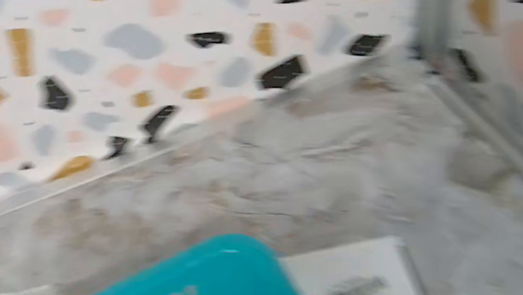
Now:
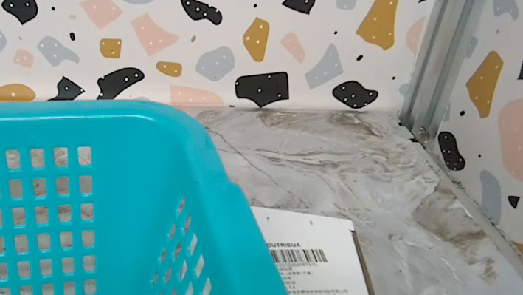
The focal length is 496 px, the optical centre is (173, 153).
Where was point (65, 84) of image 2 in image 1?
[115, 141]
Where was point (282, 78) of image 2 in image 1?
[296, 60]
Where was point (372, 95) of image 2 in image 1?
[383, 39]
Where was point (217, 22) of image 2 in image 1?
[226, 41]
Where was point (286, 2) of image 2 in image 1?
[281, 0]
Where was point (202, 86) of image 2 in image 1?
[229, 94]
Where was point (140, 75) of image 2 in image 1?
[174, 109]
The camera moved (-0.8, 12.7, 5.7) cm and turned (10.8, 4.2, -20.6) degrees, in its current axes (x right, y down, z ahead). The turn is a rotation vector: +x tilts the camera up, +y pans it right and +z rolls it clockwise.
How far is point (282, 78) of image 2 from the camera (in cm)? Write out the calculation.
Same point in image 1: (296, 60)
Lens distortion: small, but non-square pixels can throw off triangulation
Estimated depth ≈ 51.5 cm
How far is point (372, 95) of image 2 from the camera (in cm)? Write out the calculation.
Same point in image 1: (383, 39)
Lens distortion: small, but non-square pixels can throw off triangulation
Estimated depth ≈ 53.1 cm
